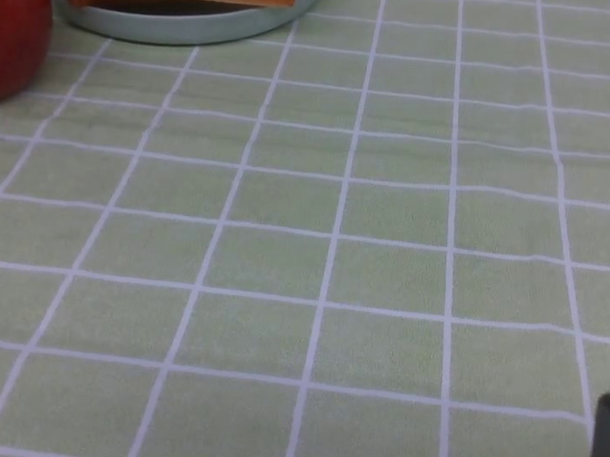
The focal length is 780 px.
Input: Need the camera-distance difference: the point at 18,223 minus the point at 290,342. Measure in centimeters. A rough figure will do. Use a full sentence.
Output: From the camera, the point at 18,223 is more distant than the point at 290,342 by 5 centimeters.
Input: Find the distance between the plate near 252,16 and the point at 56,27. Measure in centimeters. A rough figure will do. Use a full sentence.
Output: The real-world distance between the plate near 252,16 and the point at 56,27 is approximately 11 centimeters.
Input: Let me check the distance from the point at 290,342 to the point at 488,165. Measure in centimeters. A rough figure will do. Use a full sentence.
Output: The distance of the point at 290,342 from the point at 488,165 is about 14 centimeters.
Input: Find the distance between the plate near 252,16 and the camera. Measure in centimeters. A rough figure will do. Use a full sentence.
Output: The distance between the lens and the plate near 252,16 is 44 centimeters.
Input: depth from camera for the point at 410,156
Measure in centimeters. A rough figure will do. Use a full sentence.
Output: The scene depth at the point at 410,156 is 37 centimeters.
Input: Which is the more faraway one, the point at 485,317 or the point at 56,27? Use a full sentence.
Output: Of the pair the point at 485,317 and the point at 56,27, the one farther out is the point at 56,27.
Input: Looking at this photo, what's the depth of the point at 15,206 in centimeters? A rough figure will do. Use a full sentence.
Output: Measured from the camera, the point at 15,206 is 33 centimeters away.
Input: Along the viewing direction, how far away is the point at 488,165 in centimeters? A rough figure will do. Use a full sentence.
Output: The depth of the point at 488,165 is 36 centimeters.
